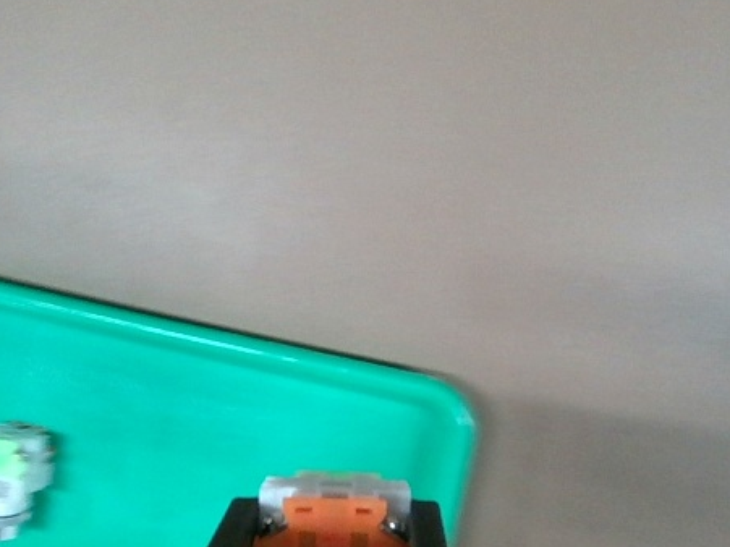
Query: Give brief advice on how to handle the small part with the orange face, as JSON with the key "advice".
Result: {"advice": "Hold it by its sides with a gentle, steady grip, and avoid squeezing hard enough to crack its clear housing."}
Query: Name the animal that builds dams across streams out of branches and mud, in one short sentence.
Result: The beaver builds dams out of branches and mud.
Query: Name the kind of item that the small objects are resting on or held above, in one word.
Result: Tray
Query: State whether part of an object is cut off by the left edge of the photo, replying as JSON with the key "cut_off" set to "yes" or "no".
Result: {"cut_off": "yes"}
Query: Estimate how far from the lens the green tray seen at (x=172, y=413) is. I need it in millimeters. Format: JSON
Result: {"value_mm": 356}
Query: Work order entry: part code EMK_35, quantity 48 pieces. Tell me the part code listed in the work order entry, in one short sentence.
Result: The part code is EMK_35.
